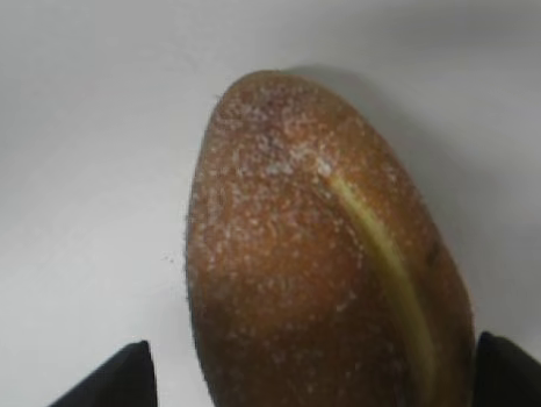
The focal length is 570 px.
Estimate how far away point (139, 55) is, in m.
0.16
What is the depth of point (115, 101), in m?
0.16
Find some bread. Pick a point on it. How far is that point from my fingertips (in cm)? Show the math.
Where the fingertips would meet: at (315, 377), depth ≈ 12.1 cm
Bread: at (318, 314), depth ≈ 11.4 cm
Ahead = object depth - fingertip depth = 11.4 - 12.1 = -0.7 cm
Right of the fingertips ≈ 0.1 cm
Down from the fingertips ≈ -1.4 cm
Straight-line distance = √(ahead² + right² + down²) = √((-0.7)² + 0.1² + (-1.4)²) = 1.6 cm
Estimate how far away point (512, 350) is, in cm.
10.9
